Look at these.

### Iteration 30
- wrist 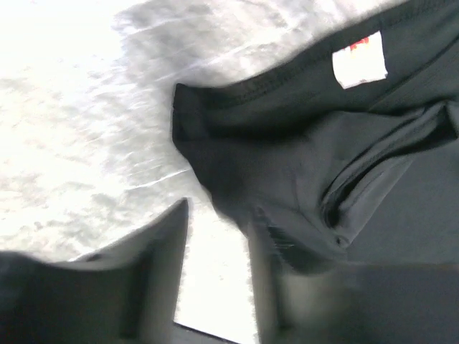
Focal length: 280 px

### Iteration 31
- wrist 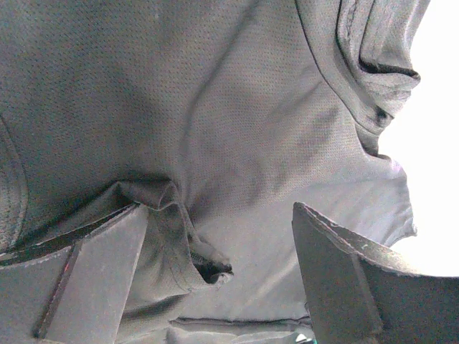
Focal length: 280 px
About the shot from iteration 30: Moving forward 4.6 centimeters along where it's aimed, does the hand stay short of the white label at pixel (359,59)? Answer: yes
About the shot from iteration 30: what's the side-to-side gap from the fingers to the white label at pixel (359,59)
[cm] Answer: right 8.6 centimeters
